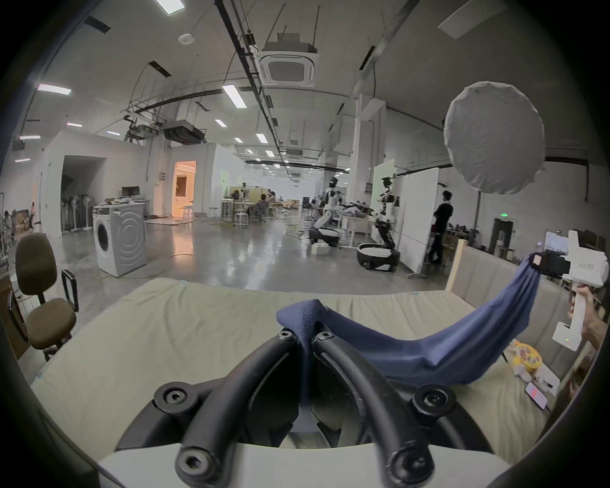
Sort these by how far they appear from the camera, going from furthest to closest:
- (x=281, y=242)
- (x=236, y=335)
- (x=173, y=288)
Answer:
1. (x=281, y=242)
2. (x=173, y=288)
3. (x=236, y=335)

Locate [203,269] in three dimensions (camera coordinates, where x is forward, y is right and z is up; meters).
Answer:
(2.191, -1.379, -0.336)

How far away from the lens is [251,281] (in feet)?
6.886

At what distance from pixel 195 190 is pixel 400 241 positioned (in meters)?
7.027

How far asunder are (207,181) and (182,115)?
302.9 cm

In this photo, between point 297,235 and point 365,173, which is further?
point 365,173

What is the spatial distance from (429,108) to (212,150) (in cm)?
826.2

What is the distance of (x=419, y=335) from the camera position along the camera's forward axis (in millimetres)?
620

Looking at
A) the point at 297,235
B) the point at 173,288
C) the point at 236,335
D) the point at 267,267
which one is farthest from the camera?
the point at 297,235

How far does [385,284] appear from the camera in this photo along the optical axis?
2.327 m

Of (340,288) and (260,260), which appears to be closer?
(340,288)

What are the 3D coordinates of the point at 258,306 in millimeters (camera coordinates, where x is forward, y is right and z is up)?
(776, -214, -279)

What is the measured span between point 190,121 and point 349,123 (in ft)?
20.333

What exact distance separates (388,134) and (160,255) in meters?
8.237

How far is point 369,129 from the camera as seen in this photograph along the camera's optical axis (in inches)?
206.58

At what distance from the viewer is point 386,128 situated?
576.6cm

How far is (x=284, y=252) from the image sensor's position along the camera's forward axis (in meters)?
3.398

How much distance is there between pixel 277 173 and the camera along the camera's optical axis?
7059mm

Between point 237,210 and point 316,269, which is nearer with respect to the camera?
point 316,269

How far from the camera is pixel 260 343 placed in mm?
548

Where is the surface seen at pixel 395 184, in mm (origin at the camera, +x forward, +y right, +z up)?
(3692, 2076, 1389)

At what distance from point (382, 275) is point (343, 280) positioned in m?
0.724

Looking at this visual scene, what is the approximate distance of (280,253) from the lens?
332.7cm
